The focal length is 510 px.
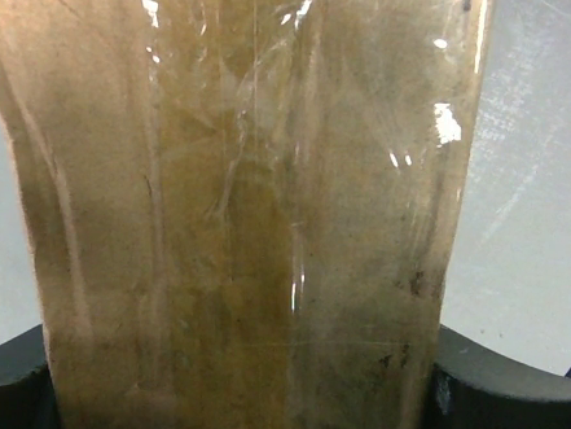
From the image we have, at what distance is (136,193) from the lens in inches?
2.63

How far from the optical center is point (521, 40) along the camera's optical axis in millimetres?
223

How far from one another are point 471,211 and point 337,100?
0.206m

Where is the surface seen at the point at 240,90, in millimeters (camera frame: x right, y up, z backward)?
(-6, 15, -63)

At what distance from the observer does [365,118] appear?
0.065m

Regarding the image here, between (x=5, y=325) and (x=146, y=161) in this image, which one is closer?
(x=146, y=161)

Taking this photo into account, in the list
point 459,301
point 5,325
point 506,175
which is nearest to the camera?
point 506,175

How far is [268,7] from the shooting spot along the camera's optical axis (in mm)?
60

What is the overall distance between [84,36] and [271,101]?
2.4 cm

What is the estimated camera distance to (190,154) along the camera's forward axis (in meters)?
0.065

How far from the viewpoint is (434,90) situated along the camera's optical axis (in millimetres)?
65

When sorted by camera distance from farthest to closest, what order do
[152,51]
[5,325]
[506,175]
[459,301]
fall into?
[5,325] > [459,301] > [506,175] > [152,51]

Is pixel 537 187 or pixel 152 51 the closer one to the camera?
pixel 152 51

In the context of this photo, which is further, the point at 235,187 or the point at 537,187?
the point at 537,187

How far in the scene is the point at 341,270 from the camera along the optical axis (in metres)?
0.071

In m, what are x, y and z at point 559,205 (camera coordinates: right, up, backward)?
(0.128, 0.004, -0.246)

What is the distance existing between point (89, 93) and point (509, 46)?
0.210 meters

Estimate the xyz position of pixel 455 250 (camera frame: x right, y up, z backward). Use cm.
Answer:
(8.4, -1.8, -26.0)

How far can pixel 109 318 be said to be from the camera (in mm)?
72

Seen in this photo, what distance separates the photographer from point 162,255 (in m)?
0.069

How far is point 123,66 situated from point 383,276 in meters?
0.044
